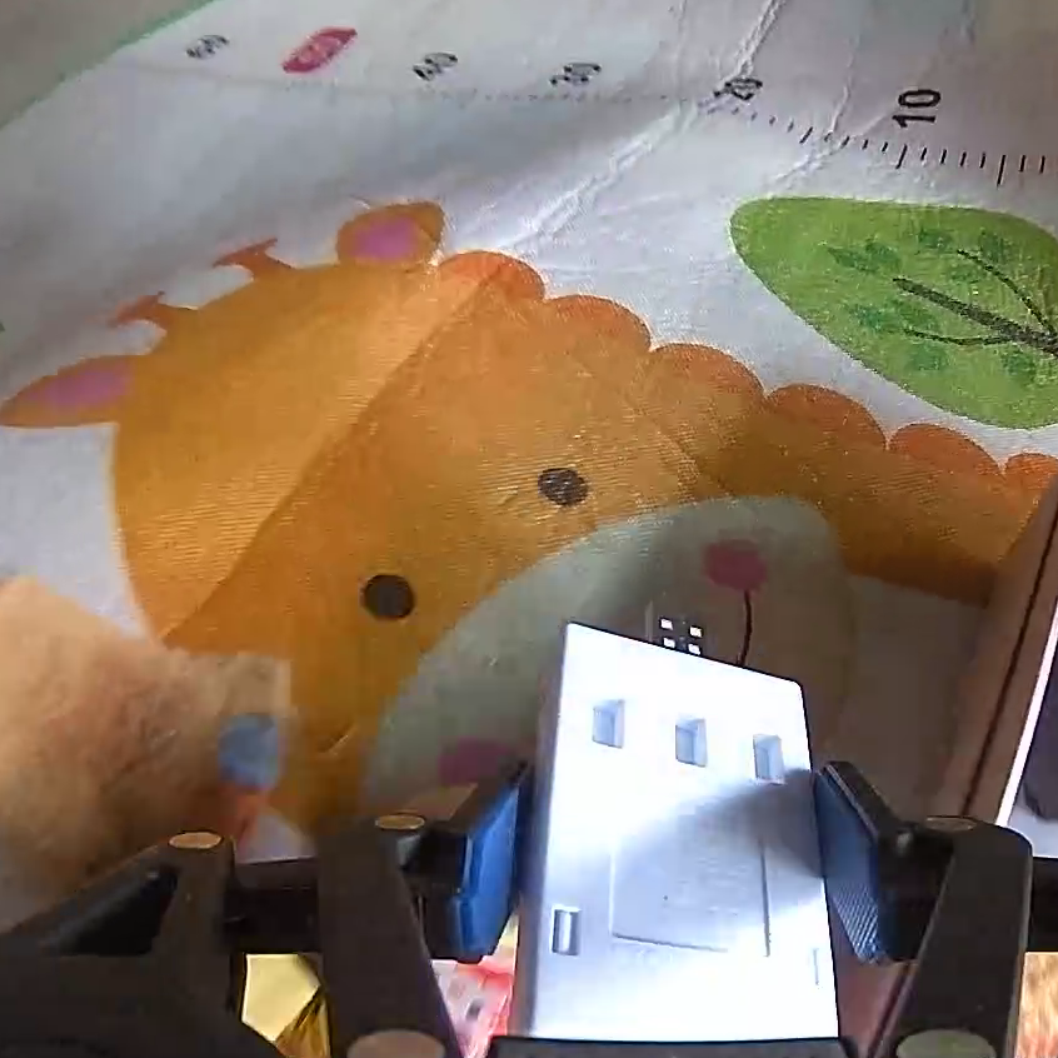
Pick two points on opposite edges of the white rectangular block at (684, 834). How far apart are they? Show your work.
True span ~ 4.1 cm
Endpoints: (527, 831), (815, 838)
Apparent span = sqrt((815 - 527)**2 + (838 - 831)**2) = 288 px
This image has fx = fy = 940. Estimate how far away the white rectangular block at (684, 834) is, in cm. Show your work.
Distance = focal length * true span / apparent span = 940 * 4.1 / 288 = 13.4 cm
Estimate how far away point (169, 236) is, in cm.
42.8
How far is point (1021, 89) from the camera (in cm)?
39.0
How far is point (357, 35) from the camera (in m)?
0.540
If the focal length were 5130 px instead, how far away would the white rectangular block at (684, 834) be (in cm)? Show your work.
Distance = focal length * true span / apparent span = 5130 * 4.1 / 288 = 73.0 cm
